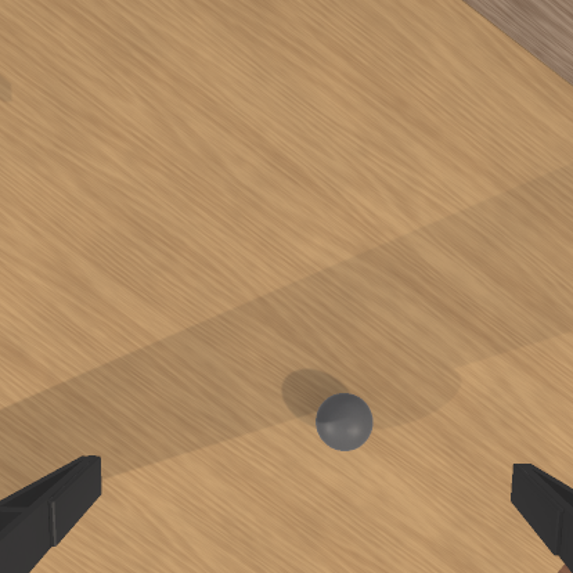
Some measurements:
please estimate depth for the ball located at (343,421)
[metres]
0.355 m
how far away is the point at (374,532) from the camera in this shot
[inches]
15.6 in
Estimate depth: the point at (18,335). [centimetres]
41.2 cm
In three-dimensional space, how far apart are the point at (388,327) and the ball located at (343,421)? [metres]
0.082 m
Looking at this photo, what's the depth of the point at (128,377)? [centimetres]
40.7 cm
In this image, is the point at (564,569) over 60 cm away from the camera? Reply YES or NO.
YES
